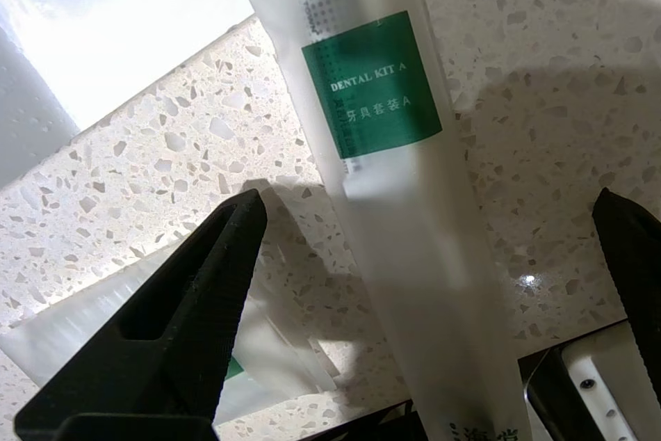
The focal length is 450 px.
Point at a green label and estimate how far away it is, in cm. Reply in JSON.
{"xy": [366, 66], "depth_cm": 10.4}
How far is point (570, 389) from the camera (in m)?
0.322
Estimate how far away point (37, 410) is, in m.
0.067
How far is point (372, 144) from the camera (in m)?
0.111
